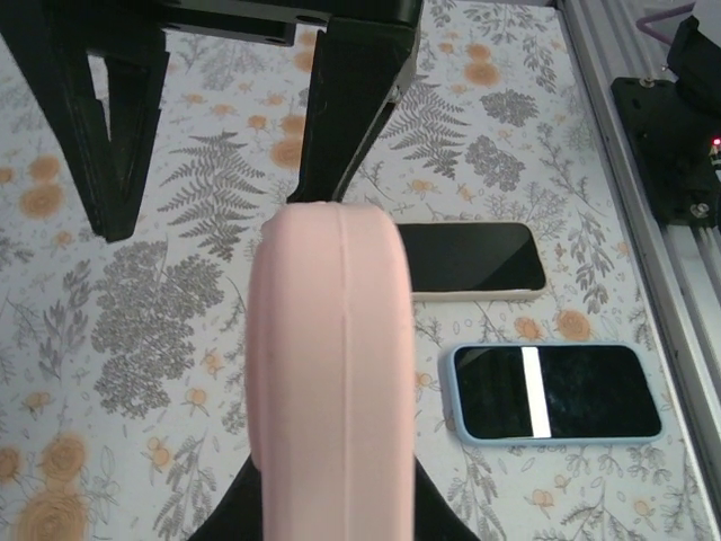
Measured from the camera, point (x=327, y=463) is 2.4 inches away.
The picture puts the pink phone case @ (x=327, y=372) at a depth of 2.4 inches.
The pink phone case @ (x=327, y=372) lies at a distance from point (x=285, y=40) of about 5.3 inches.
The camera's distance to point (x=588, y=26) comes out to 25.0 inches.
The range from the camera to point (x=592, y=313) is 16.7 inches.
A string stretched from point (x=592, y=313) to point (x=98, y=179) would measure 15.6 inches.
The z-distance from the camera to point (x=285, y=40) is 6.3 inches.
In the depth comparison of point (x=344, y=242) and point (x=98, y=179), the closer one is point (x=344, y=242).
